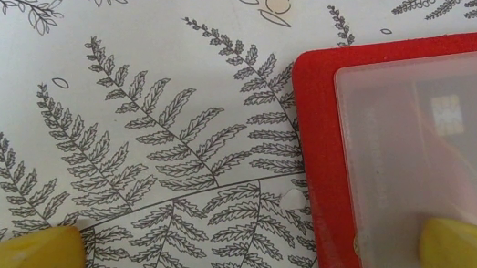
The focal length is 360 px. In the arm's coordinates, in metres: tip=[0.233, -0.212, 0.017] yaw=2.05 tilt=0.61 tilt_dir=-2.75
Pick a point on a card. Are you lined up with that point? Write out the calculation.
Card: pixel (460, 119)
Where the gripper would land, going straight down: (249, 237)
Gap right in the image ≈ 0.060 m
Gap up in the image ≈ 0.032 m
Image right, in the arm's axes = (cos(yaw), sin(yaw)) = (cos(2.05), sin(2.05)) = (-0.461, 0.887)
Image up, in the arm's axes = (-sin(yaw), cos(yaw)) = (-0.887, -0.461)
Move = gap right × image right + gap up × image up = 0.060 × (-0.461, 0.887) + 0.032 × (-0.887, -0.461) = (-0.056, 0.038) m
Goal = tip + move = (0.233, -0.212) + (-0.056, 0.038) = (0.177, -0.174) m
Distance to move = √((-0.056)² + 0.038²) = 0.068 m
Lined up (within 0.02 m)? 0.068 ≥ 0.02, so no
